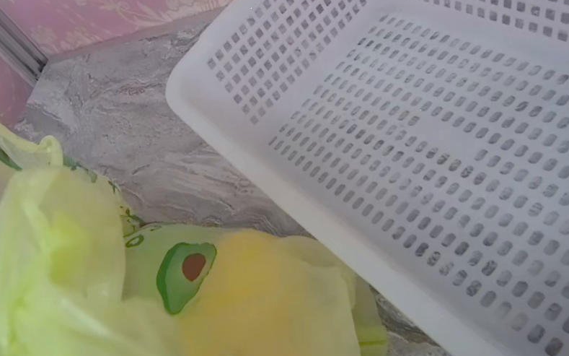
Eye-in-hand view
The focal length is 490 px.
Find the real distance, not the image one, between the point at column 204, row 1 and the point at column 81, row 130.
About 23.1 centimeters

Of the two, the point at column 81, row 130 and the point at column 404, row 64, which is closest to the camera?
The point at column 404, row 64

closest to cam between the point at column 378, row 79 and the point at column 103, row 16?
The point at column 378, row 79

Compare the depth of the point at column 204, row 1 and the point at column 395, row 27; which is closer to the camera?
The point at column 395, row 27

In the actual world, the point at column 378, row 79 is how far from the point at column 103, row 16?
About 44.2 centimeters

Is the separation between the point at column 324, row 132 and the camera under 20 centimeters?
No

